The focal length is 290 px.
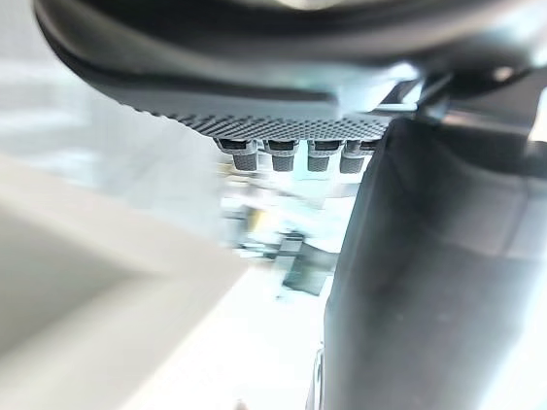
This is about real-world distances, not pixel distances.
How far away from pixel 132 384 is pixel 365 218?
0.354 ft

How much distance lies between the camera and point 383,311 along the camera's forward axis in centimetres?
6.0

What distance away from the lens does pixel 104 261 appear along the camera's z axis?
0.15 metres

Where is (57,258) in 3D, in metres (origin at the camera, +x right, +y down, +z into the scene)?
(-0.102, 0.026, 0.145)

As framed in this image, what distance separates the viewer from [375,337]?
62 mm

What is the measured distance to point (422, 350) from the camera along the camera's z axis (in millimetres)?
58

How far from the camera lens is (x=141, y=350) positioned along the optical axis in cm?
12.1

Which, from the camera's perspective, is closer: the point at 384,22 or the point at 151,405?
the point at 384,22

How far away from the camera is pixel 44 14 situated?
0.155ft

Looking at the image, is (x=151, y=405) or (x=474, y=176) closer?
(x=474, y=176)

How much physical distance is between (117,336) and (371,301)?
0.11 meters

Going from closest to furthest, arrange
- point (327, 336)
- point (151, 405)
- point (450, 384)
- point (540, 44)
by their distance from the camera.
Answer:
point (540, 44) < point (450, 384) < point (327, 336) < point (151, 405)

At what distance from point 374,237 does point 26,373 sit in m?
0.12

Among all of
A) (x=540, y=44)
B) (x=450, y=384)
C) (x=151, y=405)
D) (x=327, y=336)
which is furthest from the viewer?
(x=151, y=405)

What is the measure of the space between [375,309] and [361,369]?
0.02 m

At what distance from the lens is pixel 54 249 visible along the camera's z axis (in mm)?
148

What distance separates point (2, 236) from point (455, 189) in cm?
18.7

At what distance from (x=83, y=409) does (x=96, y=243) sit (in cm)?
8.2

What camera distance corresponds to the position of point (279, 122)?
0.07 meters

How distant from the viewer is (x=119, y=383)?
109 millimetres

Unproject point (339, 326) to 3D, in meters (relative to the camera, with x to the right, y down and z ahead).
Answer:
(0.017, 0.031, 0.072)

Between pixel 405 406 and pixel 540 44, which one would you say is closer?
pixel 540 44

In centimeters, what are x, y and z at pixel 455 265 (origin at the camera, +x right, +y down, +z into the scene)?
(3.2, 1.1, 4.9)
